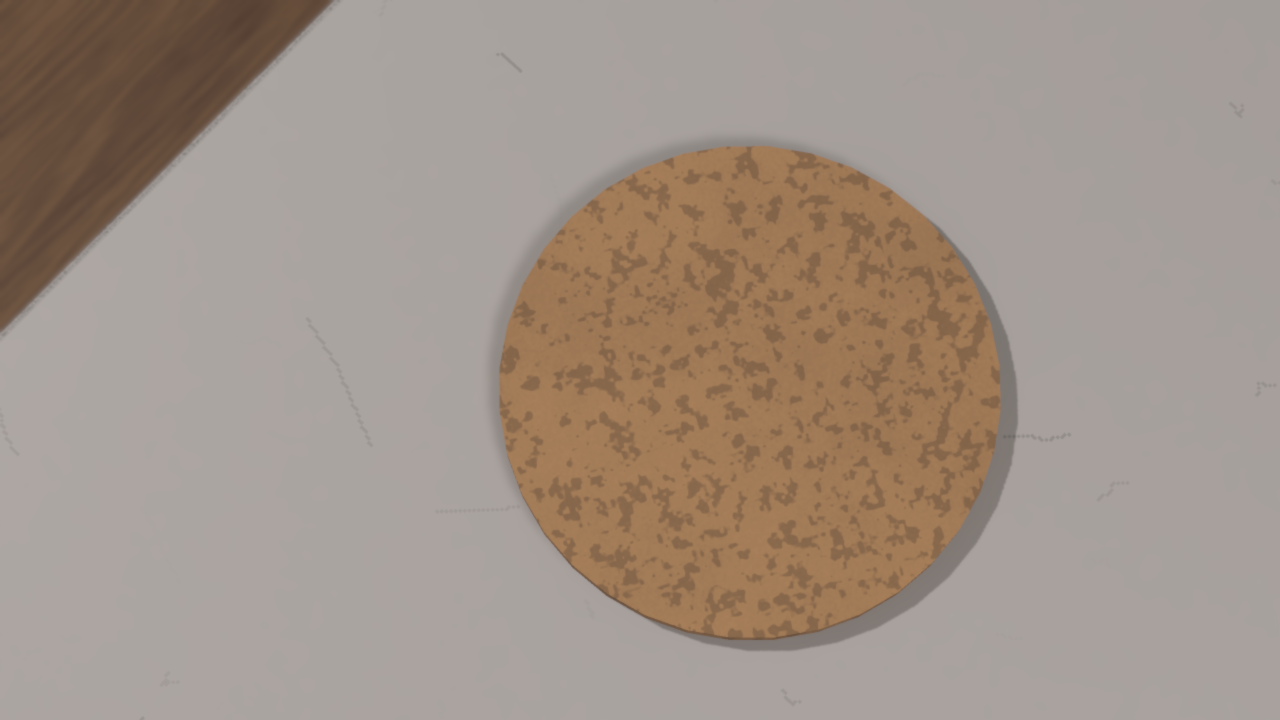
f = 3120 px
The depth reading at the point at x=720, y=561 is fifty-eight centimetres.
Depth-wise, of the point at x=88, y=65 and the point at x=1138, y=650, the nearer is the point at x=1138, y=650.
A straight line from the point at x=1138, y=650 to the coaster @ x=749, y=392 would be nine centimetres long.
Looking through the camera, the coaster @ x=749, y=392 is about fifty-nine centimetres away.
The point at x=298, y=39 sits sixty centimetres from the camera.
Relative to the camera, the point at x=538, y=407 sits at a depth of fifty-eight centimetres.
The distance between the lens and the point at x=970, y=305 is fifty-nine centimetres.
